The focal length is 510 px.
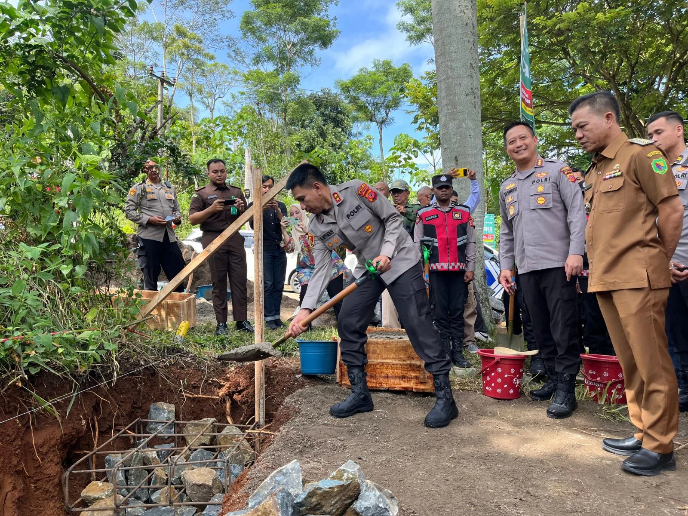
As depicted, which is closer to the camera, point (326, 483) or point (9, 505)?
point (326, 483)

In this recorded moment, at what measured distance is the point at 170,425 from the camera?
4273mm

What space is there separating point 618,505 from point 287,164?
66.0 feet

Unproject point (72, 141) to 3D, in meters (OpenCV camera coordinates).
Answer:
(-1.94, -0.83, 3.63)

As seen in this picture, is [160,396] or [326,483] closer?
[326,483]

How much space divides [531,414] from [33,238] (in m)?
3.93

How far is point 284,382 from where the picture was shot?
4559 millimetres

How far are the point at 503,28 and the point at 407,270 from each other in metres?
8.17

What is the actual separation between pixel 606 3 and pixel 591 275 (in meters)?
8.47

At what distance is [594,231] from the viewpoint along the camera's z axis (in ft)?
9.55

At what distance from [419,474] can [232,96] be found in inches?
1024

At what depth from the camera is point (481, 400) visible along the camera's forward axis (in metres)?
4.01

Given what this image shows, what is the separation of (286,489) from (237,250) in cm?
397

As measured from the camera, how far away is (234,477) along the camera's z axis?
3.54 meters

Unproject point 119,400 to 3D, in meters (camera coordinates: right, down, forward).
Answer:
(-1.79, 1.14, 4.05)

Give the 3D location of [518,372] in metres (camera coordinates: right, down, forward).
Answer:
(1.36, 0.89, 3.97)

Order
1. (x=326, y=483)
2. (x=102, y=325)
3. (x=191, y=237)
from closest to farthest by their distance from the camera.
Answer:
(x=326, y=483) → (x=102, y=325) → (x=191, y=237)

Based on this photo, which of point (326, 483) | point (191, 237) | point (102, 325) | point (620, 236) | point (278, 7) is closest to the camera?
point (326, 483)

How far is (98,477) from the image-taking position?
381 cm

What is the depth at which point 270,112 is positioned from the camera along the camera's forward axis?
84.8 feet

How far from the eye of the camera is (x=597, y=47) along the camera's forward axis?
9406 mm

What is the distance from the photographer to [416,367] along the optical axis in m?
4.10
